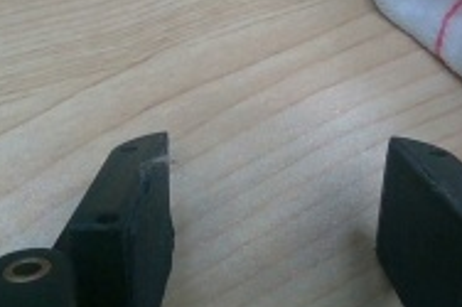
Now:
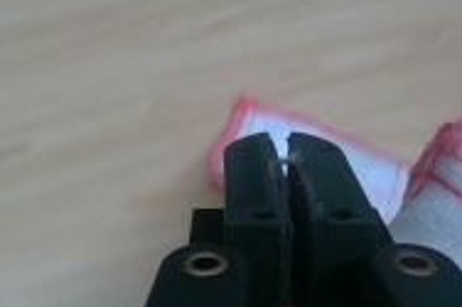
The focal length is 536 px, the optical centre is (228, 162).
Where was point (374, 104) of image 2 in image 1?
out of view
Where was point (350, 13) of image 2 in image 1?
out of view
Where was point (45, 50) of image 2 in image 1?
out of view
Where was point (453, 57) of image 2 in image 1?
out of view
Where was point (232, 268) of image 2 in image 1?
on the gripper
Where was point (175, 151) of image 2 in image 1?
out of view
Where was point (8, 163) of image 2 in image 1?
out of view
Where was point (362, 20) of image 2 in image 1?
out of view
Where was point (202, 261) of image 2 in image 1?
on the gripper
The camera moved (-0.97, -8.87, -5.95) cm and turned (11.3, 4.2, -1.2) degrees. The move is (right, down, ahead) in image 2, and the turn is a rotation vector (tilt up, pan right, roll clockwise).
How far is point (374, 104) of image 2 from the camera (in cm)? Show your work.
In image 1: out of view, so can't triangulate
Depth ≈ 31.1 cm
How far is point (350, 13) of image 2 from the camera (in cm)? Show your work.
In image 1: out of view, so can't triangulate
Depth ≈ 37.1 cm
